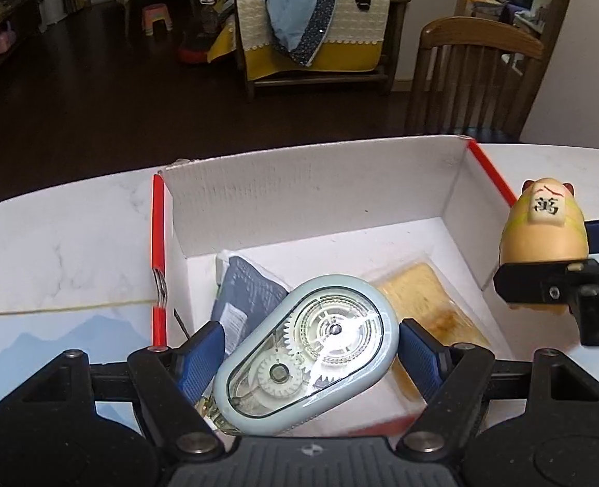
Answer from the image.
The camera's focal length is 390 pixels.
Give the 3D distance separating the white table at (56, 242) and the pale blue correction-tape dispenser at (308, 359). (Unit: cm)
35.9 centimetres.
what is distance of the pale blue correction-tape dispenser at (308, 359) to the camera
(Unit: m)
0.139 metres.
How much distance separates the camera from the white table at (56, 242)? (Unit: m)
0.369 metres.
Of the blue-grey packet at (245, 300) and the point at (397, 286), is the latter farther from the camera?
Yes.
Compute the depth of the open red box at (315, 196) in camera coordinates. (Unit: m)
0.340 metres.
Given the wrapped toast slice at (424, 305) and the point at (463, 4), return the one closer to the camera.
The wrapped toast slice at (424, 305).
